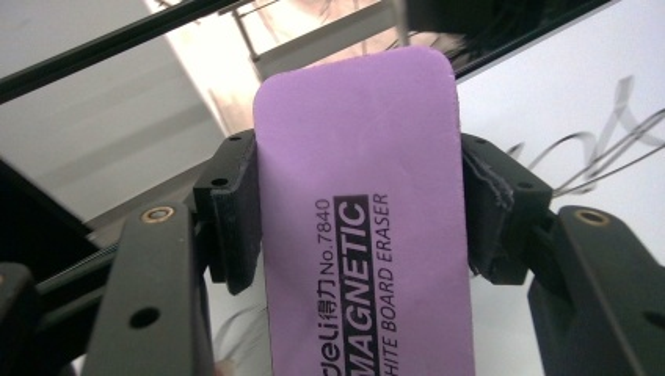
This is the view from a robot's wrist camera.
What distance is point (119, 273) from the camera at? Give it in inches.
2.4 inches

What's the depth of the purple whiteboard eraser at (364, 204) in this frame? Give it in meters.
0.091 meters

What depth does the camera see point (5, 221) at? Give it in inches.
45.3 inches

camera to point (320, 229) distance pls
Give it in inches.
3.7 inches

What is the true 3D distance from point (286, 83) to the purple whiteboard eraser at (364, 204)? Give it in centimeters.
4.0 centimeters

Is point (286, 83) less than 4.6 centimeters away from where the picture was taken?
no

